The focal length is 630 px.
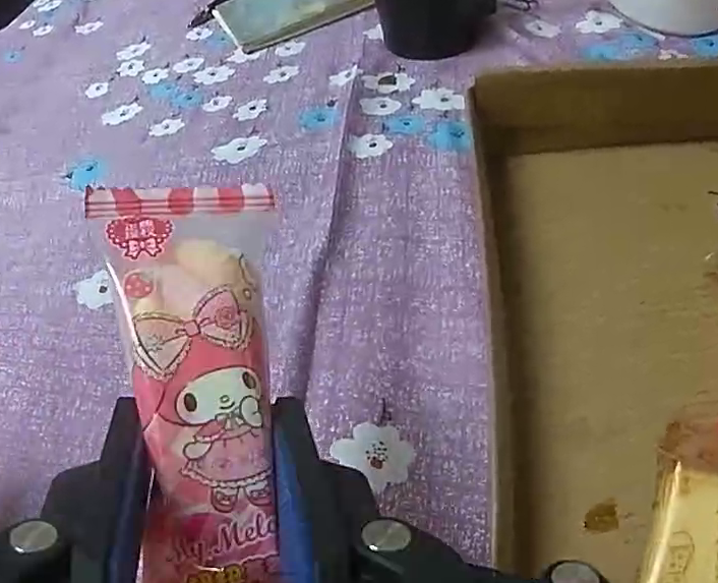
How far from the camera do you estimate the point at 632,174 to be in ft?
0.787

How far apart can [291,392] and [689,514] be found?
0.423ft

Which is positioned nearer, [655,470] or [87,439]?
[655,470]

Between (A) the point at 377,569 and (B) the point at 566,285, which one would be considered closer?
(A) the point at 377,569

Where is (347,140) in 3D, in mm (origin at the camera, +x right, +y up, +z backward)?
(-4, 69, -284)

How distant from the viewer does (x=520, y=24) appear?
0.335m

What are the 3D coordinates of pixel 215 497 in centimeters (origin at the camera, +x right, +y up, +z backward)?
(-2.4, -3.7, -10.5)

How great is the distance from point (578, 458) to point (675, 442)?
0.142 ft

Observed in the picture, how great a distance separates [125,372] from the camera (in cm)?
22.8

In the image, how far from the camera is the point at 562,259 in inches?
8.73

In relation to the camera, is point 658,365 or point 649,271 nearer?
point 658,365

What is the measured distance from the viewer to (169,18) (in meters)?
0.440

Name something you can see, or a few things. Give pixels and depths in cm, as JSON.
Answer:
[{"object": "cardboard box", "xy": [560, 119], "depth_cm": 24.4}, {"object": "pink character-print snack pouch", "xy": [199, 373], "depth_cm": 11.0}]

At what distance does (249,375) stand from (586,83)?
7.53 inches

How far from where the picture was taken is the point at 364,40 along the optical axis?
35.8 centimetres

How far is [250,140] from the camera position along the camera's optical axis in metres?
0.303

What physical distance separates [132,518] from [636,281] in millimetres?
185

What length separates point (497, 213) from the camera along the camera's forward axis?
240 millimetres
